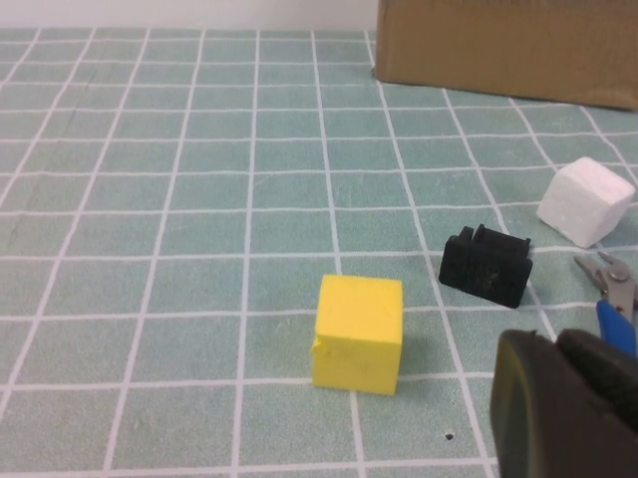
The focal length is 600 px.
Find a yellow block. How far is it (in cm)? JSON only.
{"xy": [359, 334], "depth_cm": 23.8}
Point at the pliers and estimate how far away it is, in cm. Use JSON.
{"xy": [613, 300], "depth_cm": 29.2}
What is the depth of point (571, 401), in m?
0.082
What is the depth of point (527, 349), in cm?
10.1
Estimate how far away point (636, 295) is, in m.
0.298
